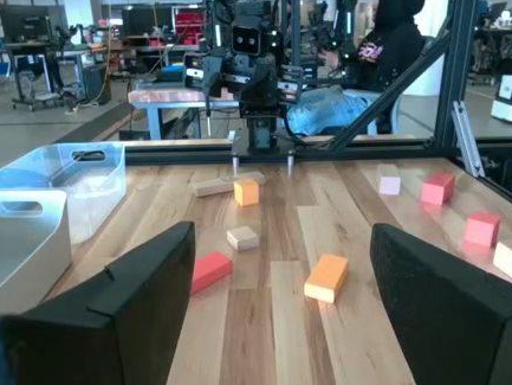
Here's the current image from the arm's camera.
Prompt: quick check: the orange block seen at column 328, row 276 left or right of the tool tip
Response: Right.

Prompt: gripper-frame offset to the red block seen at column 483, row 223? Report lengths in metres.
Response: 0.253 m right, 0.148 m down and 0.302 m forward.

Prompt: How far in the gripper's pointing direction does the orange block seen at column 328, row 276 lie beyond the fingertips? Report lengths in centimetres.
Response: Roughly 22.7 cm.

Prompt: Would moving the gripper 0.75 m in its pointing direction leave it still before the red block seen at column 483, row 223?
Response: No.

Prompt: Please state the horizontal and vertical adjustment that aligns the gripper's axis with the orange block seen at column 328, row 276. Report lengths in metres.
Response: 0.061 m right and 0.168 m down.

